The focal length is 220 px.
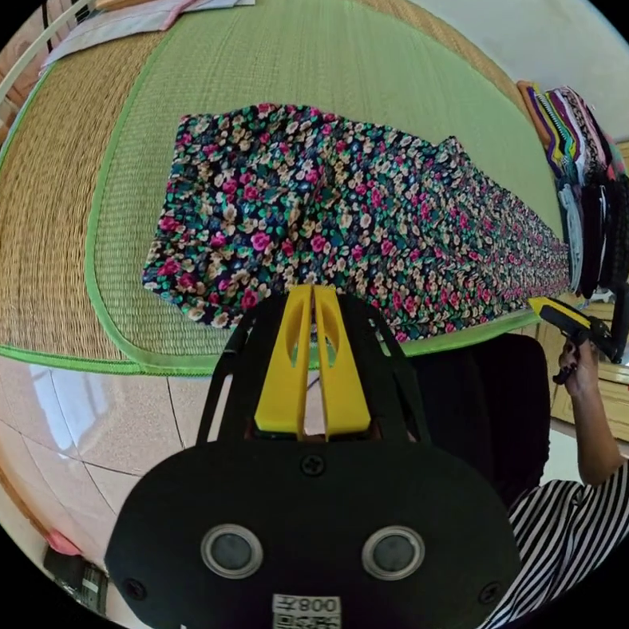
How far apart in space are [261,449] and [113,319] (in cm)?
16.2

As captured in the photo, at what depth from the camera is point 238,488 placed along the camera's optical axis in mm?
44

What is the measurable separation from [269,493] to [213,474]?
15 mm

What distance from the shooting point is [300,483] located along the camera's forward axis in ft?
0.151

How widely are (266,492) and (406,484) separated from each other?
0.034m

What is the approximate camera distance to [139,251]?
137 mm

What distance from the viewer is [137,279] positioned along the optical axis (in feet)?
0.456

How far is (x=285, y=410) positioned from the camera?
0.222ft

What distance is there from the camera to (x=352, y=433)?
65 mm

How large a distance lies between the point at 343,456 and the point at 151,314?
16.5cm

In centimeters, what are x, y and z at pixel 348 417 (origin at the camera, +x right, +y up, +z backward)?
(1.0, -3.2, -6.7)

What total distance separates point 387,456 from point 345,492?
14 millimetres

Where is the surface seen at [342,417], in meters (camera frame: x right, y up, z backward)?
(0.009, -0.032, -0.067)

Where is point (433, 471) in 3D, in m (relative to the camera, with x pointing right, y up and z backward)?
(0.031, -0.041, -0.046)

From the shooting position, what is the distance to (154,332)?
147 millimetres

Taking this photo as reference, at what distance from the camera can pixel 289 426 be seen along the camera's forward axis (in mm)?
64

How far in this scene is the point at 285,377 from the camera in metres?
0.078
